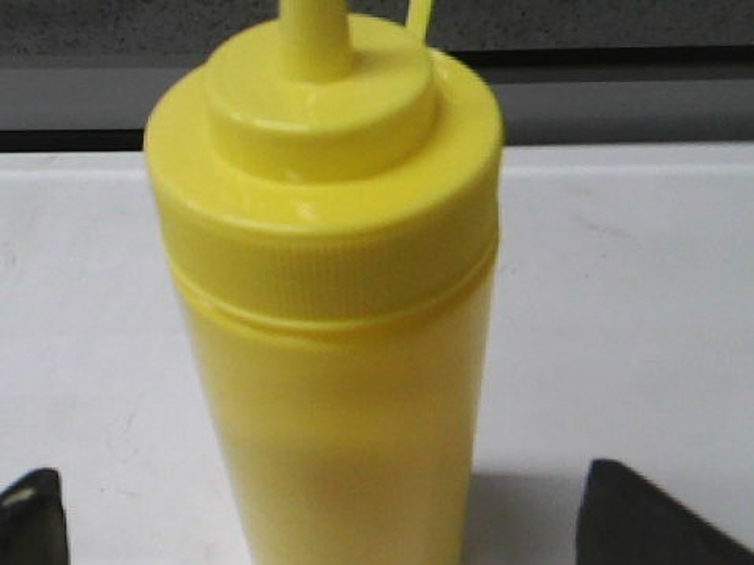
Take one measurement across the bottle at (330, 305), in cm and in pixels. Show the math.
Real span ≈ 5.5 cm
Opposite edges: (191, 336), (493, 270)
Span in the image = √((493 - 191)² + (336 - 270)²) = 309 px
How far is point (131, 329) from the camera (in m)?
0.320
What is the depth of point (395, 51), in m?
0.124
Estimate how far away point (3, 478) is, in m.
0.274
